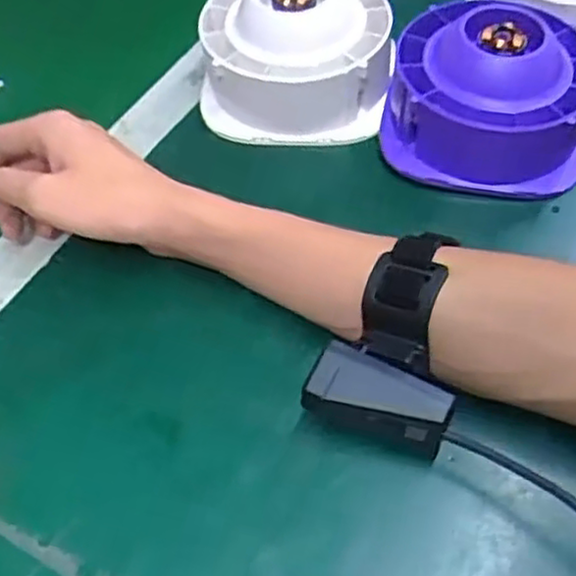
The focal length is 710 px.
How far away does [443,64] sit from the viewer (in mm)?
441

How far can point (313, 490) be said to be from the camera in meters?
0.342

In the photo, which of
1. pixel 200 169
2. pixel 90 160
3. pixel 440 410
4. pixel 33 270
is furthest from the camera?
pixel 200 169

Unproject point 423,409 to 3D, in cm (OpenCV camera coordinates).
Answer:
(6.3, 5.6, 32.0)

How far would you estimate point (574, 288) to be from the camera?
1.029 ft

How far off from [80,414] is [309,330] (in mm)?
130

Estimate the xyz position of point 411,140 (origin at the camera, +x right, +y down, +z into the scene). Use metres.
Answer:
(0.079, -0.094, 0.453)

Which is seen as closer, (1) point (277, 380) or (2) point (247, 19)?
(1) point (277, 380)

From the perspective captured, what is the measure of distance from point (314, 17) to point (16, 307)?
260 mm

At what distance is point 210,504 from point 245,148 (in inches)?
9.86

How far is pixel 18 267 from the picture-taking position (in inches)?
17.53

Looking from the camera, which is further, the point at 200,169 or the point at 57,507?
the point at 200,169

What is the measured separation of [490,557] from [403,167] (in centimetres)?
25.3

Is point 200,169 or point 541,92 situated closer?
point 541,92

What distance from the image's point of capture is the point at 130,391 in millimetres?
390

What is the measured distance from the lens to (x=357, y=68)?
0.456 meters

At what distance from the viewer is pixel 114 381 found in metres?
0.394

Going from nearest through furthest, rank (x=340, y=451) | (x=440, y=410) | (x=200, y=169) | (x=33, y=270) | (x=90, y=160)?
(x=440, y=410) → (x=340, y=451) → (x=90, y=160) → (x=33, y=270) → (x=200, y=169)

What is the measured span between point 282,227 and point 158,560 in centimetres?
17.7

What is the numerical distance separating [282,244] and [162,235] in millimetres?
68

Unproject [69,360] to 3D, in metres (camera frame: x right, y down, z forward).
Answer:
(-0.121, 0.041, 0.406)

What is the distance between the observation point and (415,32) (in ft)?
1.529

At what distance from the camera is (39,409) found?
15.23 inches
